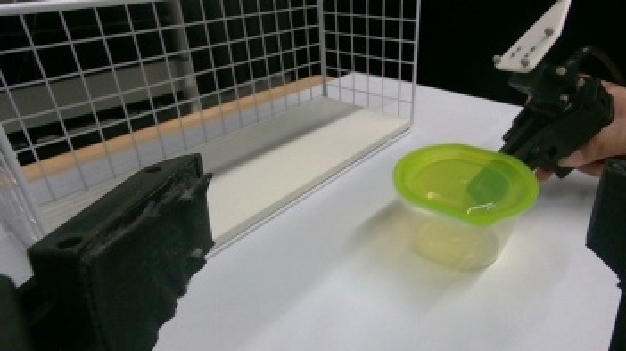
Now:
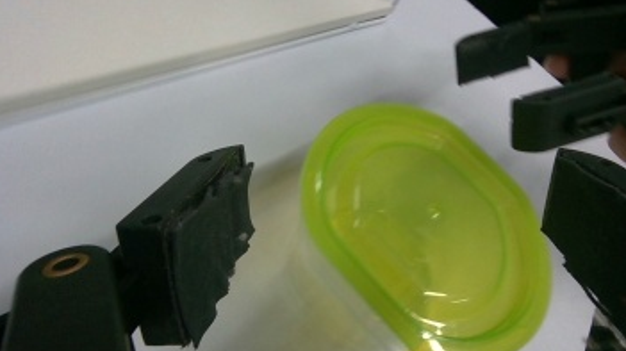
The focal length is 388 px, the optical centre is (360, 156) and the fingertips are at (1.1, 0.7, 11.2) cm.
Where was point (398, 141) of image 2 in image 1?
[436, 161]
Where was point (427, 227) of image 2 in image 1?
[460, 186]
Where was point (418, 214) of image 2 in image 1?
[453, 183]
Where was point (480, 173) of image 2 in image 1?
[483, 159]
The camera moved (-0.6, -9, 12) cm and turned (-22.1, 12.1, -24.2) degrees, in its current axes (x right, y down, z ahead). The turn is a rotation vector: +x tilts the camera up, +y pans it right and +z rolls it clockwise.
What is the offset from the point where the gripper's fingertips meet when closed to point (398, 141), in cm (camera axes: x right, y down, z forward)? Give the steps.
Match in image 1: (436, 161)
Lens distortion: small
Corrected for the turn = (436, 161) rotated by (22.1, -12.1, 24.2) degrees = (380, 25)
Disparity in y = 25 − 141 = -116 px
Pixels from centre = 25 − 156 = -131 px
Depth = (focal length × move down − pixels from centre × move ahead) ÷ disparity = (388 × (-9) − (-131) × 12) ÷ (-116) = (-3492 − (-1572)) ÷ (-116) = -1920 ÷ (-116) = 16.6 cm
Right of the camera = (x − centre x) × depth ÷ focal length = (398 − 360) × 16.6 ÷ 388 = 1.6 cm
Down from the camera = (y − centre y) × depth ÷ focal length = (141 − 156) × 16.6 ÷ 388 = -0.6 cm
Offset = (right, down, depth) − fingertips = (1.6, -0.6, 16.6) − (1.1, 0.7, 11.2) = (0.5, -1.3, 5.4) cm
Between the fingers? no
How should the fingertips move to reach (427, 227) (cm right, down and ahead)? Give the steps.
Match in image 1: (460, 186)
Lens distortion: small
Corrected for the turn = (460, 186) rotated by (22.1, -12.1, 24.2) degrees = (390, 60)
Disparity in y = 60 − 227 = -167 px
Pixels from centre = 60 − 156 = -96 px
Depth = (focal length × move down − pixels from centre × move ahead) ÷ disparity = (388 × (-9) − (-96) × 12) ÷ (-167) = (-3492 − (-1152)) ÷ (-167) = -2340 ÷ (-167) = 14.0 cm
Right of the camera = (x − centre x) × depth ÷ focal length = (427 − 360) × 14.0 ÷ 388 = 2.4 cm
Down from the camera = (y − centre y) × depth ÷ focal length = (227 − 156) × 14.0 ÷ 388 = 2.6 cm
Offset = (right, down, depth) − fingertips = (2.4, 2.6, 14.0) − (1.1, 0.7, 11.2) = (1.3, 1.9, 2.8) cm
Between the fingers? no
